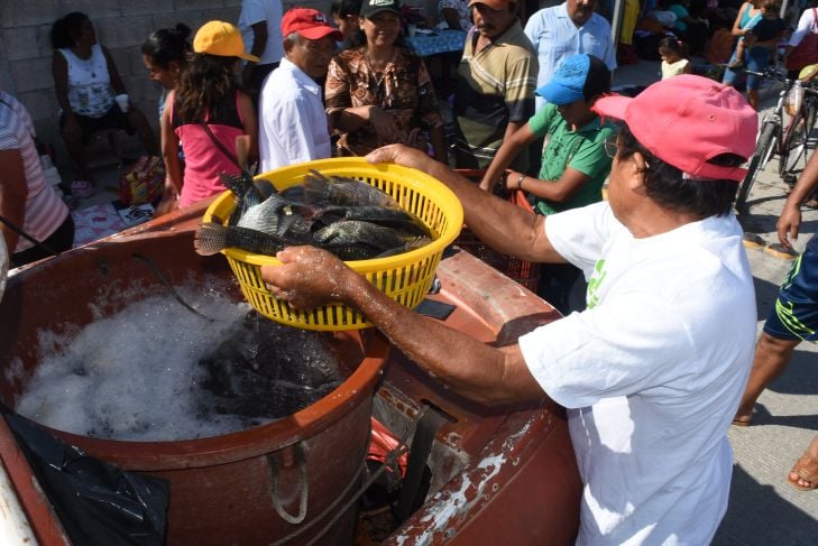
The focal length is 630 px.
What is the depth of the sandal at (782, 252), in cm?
583.6
